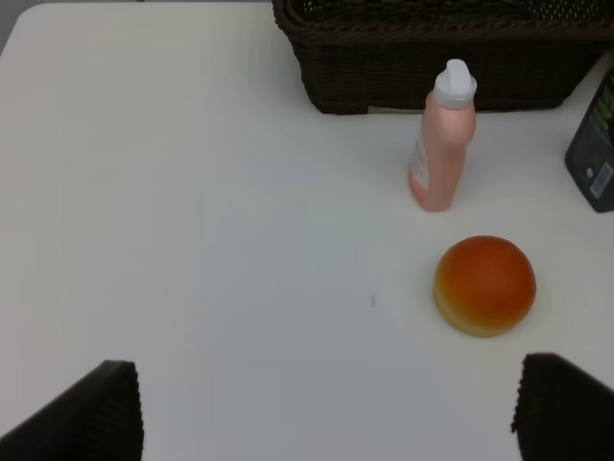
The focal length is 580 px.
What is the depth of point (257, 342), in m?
0.412
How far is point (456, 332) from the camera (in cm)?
41.8
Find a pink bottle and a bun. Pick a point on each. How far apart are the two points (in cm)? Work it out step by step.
Pink bottle: pixel (448, 119), depth ≈ 40.8 cm
Bun: pixel (484, 278), depth ≈ 38.7 cm
Difference across the image ≈ 11.0 cm
Depth difference = 40.8 - 38.7 = 2.1 cm
Distance = √(difference across the image² + depth difference²) = √(11.0² + 2.1²) = 11.2 cm
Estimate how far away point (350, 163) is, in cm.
51.0
